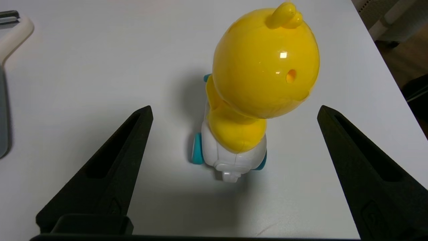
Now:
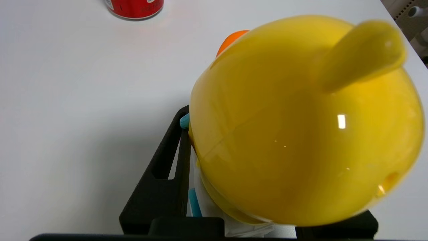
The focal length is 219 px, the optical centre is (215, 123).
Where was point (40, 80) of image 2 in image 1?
[64, 15]
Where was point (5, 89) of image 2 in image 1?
[38, 20]
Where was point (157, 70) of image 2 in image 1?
[158, 14]
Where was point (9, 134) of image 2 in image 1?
[48, 51]
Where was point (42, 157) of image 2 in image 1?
[76, 67]
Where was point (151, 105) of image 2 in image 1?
[155, 37]
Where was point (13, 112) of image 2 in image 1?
[48, 37]
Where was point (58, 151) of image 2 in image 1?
[88, 64]
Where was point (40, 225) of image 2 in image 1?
[84, 106]
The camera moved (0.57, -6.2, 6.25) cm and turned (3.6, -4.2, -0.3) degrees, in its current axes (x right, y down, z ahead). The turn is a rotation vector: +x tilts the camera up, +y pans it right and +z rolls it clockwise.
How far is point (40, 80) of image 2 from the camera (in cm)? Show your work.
Same point in image 1: (64, 15)
Lens distortion: small
Without the rotation = (64, 15) rotated by (-3.6, 4.2, 0.3) degrees = (91, 35)
Parallax in x = 91 - 40 = 51 px
Pixels from centre = 91 - 215 = -124 px
Depth = (focal length · move right - pixels from centre · move ahead) / parallax = (219 · 0.57 - (-124) · 6.25) / 51 = (124.83 - (-775)) / 51 = 899.83 / 51 = 17.6 cm
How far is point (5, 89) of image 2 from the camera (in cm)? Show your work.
Same point in image 1: (38, 20)
Lens distortion: small
Without the rotation = (38, 20) rotated by (-3.6, 4.2, 0.3) degrees = (68, 40)
Parallax in x = 68 - 5 = 63 px
Pixels from centre = 68 - 215 = -147 px
Depth = (focal length · move right - pixels from centre · move ahead) / parallax = (219 · 0.57 - (-147) · 6.25) / 63 = (124.83 - (-918.75)) / 63 = 1043.58 / 63 = 16.6 cm
